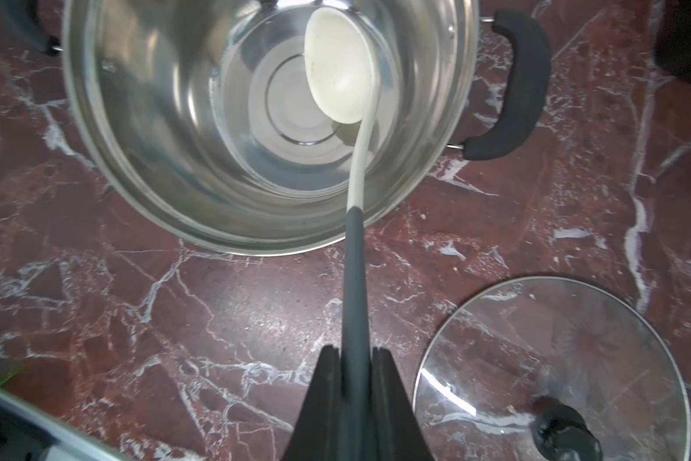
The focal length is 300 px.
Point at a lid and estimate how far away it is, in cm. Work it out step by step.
Location: (544, 340)
Endpoints: (420, 369), (677, 369)
Span in the image = 677 - 420 = 257 px
Physical span ≈ 23.5 cm
Depth = focal length × physical span / span in the image = 300 × 23.5 / 257 = 27.4 cm
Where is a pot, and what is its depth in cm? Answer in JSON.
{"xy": [214, 143], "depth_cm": 28.8}
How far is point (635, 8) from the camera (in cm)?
28.3
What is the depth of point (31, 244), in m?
0.31
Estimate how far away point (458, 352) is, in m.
0.28
